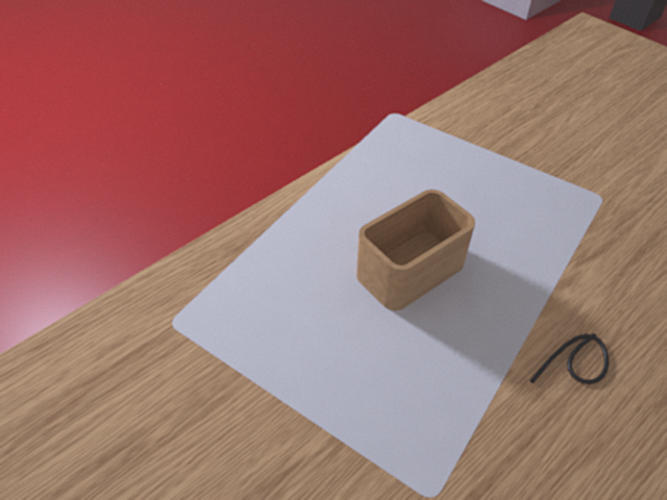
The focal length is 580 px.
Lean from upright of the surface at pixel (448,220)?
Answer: 0 degrees
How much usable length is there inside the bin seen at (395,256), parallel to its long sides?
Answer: 0.12 m
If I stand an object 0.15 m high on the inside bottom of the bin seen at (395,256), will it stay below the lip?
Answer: no
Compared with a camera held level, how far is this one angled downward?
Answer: 49 degrees
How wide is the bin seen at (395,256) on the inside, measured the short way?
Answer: 0.07 m
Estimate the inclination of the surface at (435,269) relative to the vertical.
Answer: 0 degrees
